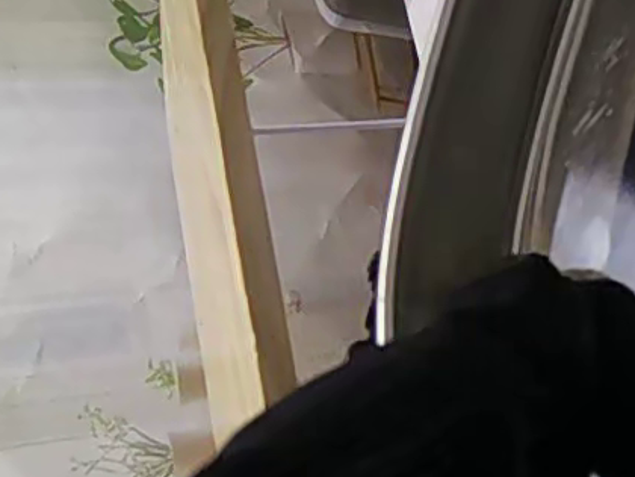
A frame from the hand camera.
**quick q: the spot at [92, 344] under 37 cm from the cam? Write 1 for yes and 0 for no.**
0

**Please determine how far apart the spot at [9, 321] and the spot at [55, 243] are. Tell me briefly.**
About 7.0 cm apart.

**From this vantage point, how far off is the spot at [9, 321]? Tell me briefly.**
About 68.9 cm.

